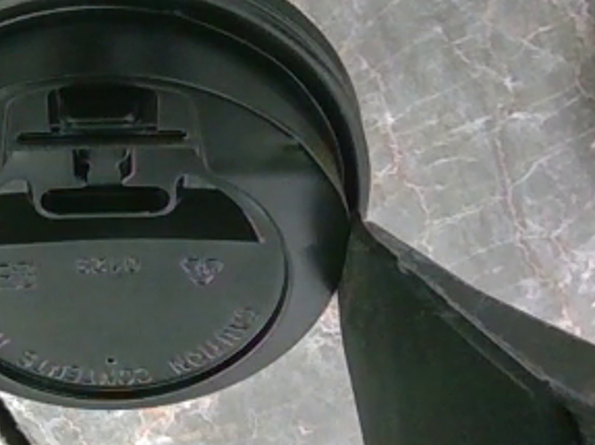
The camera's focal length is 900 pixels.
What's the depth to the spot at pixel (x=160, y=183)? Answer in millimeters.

Looks like 131 millimeters.

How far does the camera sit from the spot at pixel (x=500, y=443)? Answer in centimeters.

It's 9.4 centimeters away.

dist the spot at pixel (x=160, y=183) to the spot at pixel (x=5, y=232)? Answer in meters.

About 0.026 meters apart.

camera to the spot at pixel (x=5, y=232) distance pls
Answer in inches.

I'd estimate 5.2 inches.

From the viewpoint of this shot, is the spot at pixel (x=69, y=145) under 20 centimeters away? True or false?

true

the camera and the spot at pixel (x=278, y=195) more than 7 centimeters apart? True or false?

true

